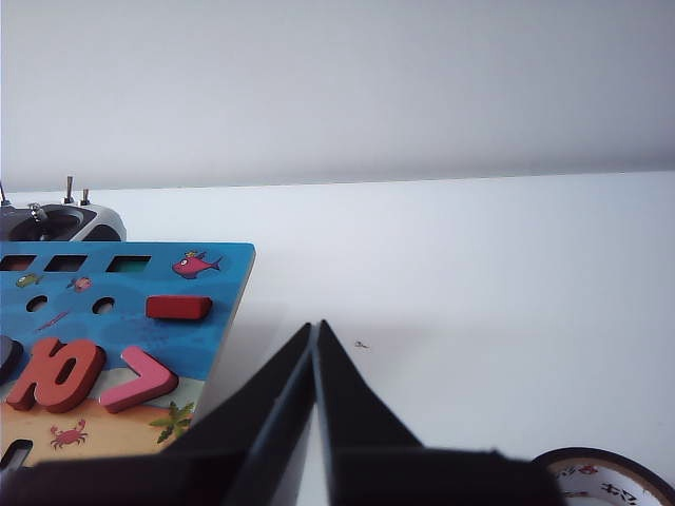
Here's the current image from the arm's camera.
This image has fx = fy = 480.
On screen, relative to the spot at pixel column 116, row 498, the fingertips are higher.
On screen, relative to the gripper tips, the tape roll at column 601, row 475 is lower.
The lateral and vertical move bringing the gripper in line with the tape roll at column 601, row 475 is 111 millimeters right and 82 millimeters down.
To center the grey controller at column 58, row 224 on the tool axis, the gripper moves 219 millimeters left and 61 millimeters down.
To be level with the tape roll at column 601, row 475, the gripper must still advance 22 millimeters.
